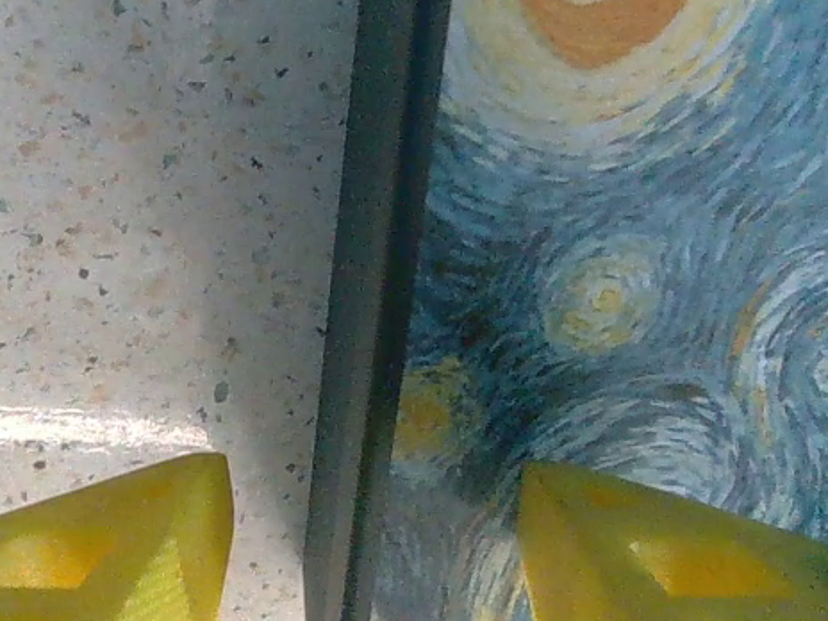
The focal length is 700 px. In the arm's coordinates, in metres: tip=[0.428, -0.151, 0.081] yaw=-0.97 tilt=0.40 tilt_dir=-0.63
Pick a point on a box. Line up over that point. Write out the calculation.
Box: pixel (650, 206)
Where the gripper would land: (373, 495)
Offset right in the image ≈ 0.032 m
Offset up in the image ≈ 0.039 m
Image right, in the arm's axes = (cos(yaw), sin(yaw)) = (cos(-0.97), sin(-0.97)) = (0.565, -0.825)
Image up, in the arm's axes = (-sin(yaw), cos(yaw)) = (0.825, 0.565)
Move = offset right × image right + offset up × image up = 0.032 × (0.565, -0.825) + 0.039 × (0.825, 0.565) = (0.050, -0.004) m
Target = tip + move = (0.428, -0.151) + (0.050, -0.004) = (0.478, -0.155) m
Distance to move = √(0.050² + (-0.004)²) = 0.050 m
Lined up before the move (within 0.02 m)? 0.050 ≥ 0.02, so no
